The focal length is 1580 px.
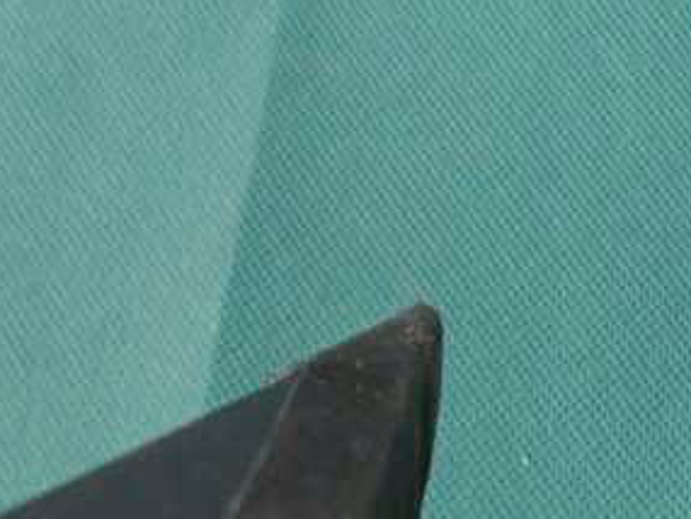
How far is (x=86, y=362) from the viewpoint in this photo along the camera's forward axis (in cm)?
24.6

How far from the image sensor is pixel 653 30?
0.264m

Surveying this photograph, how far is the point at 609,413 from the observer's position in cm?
24.3

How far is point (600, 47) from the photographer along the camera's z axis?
0.263m

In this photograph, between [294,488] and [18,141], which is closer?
[294,488]

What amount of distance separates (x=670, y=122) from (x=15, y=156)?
0.351 feet

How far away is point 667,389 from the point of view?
244mm

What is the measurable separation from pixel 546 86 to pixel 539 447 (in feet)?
0.200

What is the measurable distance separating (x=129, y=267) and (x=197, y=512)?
0.522 feet

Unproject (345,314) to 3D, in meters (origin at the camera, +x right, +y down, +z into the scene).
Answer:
(0.000, 0.009, 0.249)

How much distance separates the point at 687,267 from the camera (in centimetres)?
25.1

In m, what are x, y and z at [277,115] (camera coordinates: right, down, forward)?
(-0.011, -0.024, 0.260)

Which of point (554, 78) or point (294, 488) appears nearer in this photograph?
point (294, 488)

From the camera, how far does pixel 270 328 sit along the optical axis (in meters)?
0.248

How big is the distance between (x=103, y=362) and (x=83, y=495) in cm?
15.1

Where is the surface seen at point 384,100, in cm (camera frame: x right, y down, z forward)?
(0.6, -2.6, 26.0)

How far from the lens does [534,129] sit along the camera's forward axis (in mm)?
258

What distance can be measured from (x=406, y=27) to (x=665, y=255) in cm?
5.8

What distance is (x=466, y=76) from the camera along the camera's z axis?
26.2cm

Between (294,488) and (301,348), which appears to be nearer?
(294,488)
